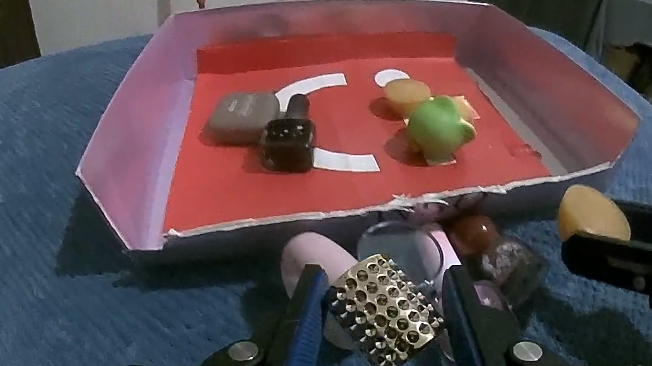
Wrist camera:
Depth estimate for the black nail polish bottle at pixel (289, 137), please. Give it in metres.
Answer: 0.240 metres
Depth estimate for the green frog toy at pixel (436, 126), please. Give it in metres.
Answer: 0.254 metres
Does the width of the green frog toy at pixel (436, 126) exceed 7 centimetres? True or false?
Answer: false
